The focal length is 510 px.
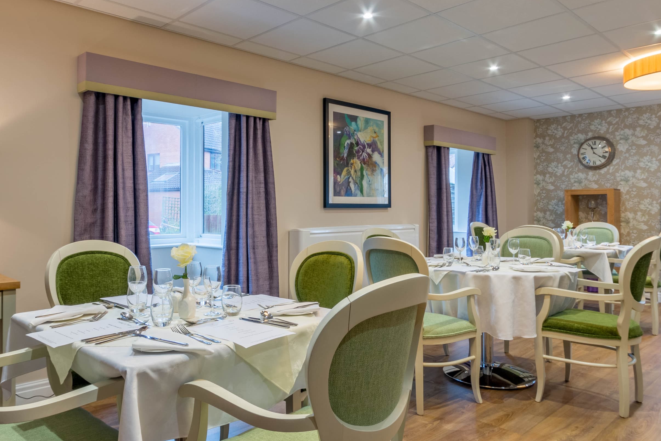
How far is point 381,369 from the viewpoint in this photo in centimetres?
145

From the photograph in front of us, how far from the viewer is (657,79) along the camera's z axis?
492 cm

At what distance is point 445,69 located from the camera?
207 inches

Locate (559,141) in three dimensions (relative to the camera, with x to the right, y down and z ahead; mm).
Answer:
(3446, -1225, 8128)

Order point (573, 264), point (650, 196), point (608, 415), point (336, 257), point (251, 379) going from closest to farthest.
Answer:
point (251, 379) < point (336, 257) < point (608, 415) < point (573, 264) < point (650, 196)

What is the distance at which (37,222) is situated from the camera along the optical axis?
10.6 feet

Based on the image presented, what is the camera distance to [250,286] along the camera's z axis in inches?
177

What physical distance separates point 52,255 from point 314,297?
139 cm

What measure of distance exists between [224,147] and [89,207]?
191 cm

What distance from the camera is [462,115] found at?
7.45 metres

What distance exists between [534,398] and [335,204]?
103 inches

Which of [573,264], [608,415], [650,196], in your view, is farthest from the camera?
[650,196]

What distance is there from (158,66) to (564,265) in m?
3.45

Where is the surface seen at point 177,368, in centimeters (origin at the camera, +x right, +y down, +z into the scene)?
(-48, 46, 158)

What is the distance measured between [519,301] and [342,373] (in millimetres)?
2522

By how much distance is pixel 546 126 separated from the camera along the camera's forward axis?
8256 mm

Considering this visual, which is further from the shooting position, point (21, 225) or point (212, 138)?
point (212, 138)

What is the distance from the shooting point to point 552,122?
820cm

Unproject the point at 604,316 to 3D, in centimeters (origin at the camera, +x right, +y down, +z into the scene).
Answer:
(176, 61, 360)

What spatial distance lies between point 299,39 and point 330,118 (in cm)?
124

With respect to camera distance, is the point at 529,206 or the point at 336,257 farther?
the point at 529,206

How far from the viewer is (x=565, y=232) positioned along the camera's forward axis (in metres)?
7.57

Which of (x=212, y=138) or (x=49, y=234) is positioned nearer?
(x=49, y=234)
